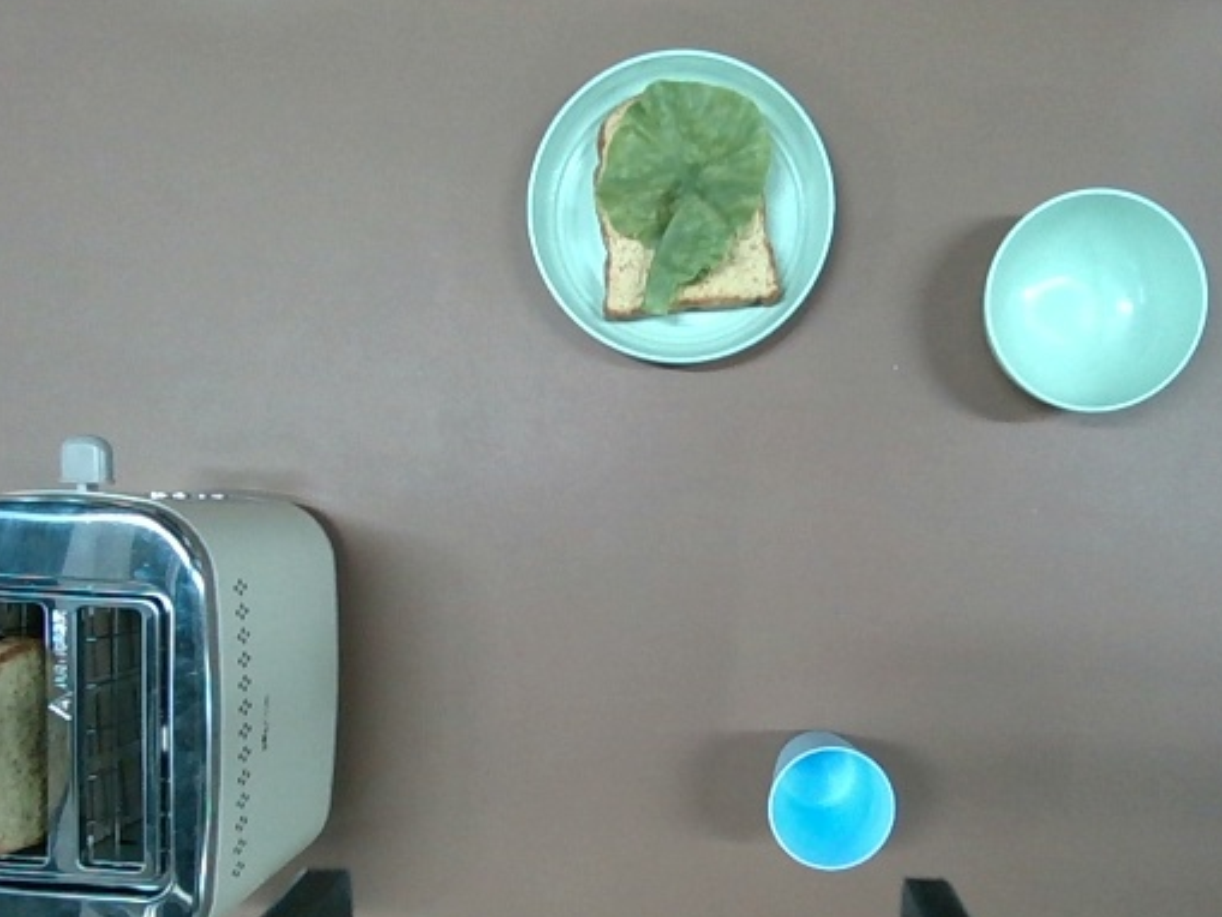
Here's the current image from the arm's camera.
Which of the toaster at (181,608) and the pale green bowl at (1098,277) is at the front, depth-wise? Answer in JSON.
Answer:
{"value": "toaster"}
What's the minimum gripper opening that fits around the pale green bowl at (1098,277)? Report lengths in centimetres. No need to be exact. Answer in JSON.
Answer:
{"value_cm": 13}
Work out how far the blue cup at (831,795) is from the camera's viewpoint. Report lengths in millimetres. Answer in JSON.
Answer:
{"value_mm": 626}
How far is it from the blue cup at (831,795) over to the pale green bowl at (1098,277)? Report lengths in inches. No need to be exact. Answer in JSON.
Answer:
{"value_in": 15}
